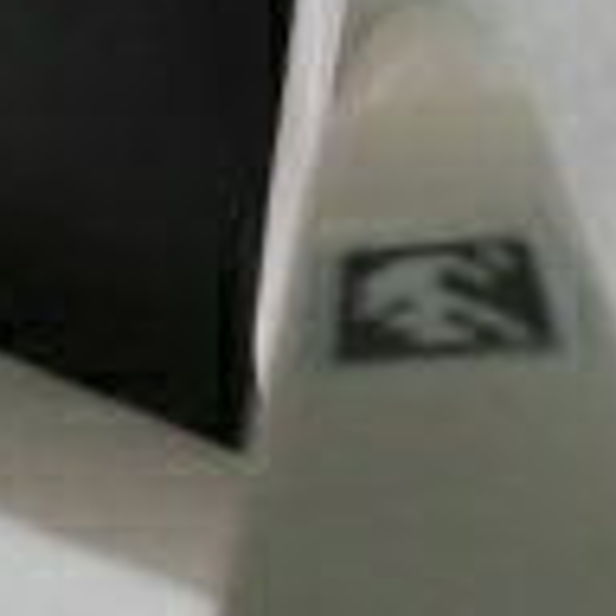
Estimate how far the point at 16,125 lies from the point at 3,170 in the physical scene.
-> 0.5 cm.
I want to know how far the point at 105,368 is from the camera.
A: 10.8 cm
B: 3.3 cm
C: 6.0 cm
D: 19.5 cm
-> D
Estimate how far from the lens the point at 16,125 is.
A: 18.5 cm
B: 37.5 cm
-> A
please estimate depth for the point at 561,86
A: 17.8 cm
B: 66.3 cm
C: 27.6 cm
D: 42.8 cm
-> A
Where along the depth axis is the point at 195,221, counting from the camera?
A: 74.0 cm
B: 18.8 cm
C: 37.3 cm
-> B
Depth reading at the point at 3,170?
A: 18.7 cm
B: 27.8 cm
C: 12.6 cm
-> A
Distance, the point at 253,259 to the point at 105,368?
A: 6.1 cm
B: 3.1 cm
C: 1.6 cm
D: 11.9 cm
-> B
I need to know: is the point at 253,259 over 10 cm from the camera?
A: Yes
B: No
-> A
